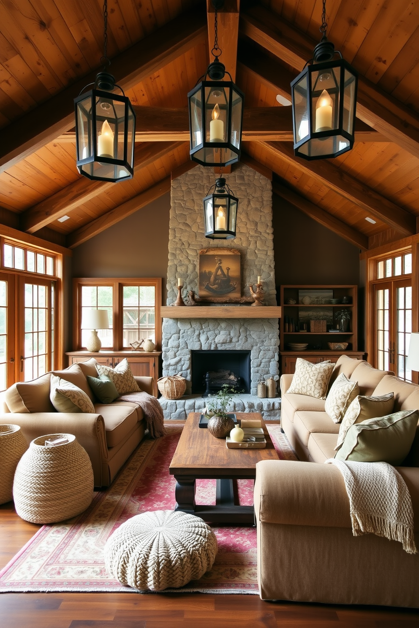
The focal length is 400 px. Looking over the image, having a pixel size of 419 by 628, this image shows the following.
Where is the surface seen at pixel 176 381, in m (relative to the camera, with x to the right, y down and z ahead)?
(-0.50, 1.02, 6.00)

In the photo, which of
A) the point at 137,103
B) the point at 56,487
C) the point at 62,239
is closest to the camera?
the point at 56,487

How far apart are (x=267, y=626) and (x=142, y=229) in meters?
6.02

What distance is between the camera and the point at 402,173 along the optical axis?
14.5ft

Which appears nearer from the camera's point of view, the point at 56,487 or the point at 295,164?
the point at 56,487

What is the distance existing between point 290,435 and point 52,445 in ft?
8.31

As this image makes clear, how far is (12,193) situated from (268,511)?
449 centimetres

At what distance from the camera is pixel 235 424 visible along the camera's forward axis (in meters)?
3.49

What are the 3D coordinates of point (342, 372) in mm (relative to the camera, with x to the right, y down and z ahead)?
(1496, 659, 4477)

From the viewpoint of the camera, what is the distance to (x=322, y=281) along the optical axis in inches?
271

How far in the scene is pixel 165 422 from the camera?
18.4 feet

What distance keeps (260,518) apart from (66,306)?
5588mm

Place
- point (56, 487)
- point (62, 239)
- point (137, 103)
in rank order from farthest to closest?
1. point (62, 239)
2. point (137, 103)
3. point (56, 487)

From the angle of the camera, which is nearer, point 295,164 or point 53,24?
point 53,24

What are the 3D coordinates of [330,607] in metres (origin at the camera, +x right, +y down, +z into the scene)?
(0.61, 1.47, 2.00)

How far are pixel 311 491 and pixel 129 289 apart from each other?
18.3 ft

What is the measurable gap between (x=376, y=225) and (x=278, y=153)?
1883 millimetres

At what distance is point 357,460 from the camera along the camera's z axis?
215 cm

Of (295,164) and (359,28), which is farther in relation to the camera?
(295,164)

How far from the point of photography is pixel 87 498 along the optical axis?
289cm

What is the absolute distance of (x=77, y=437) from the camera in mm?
3209

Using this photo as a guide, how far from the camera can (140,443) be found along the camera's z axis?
14.7 ft

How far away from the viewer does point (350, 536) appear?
75.7 inches
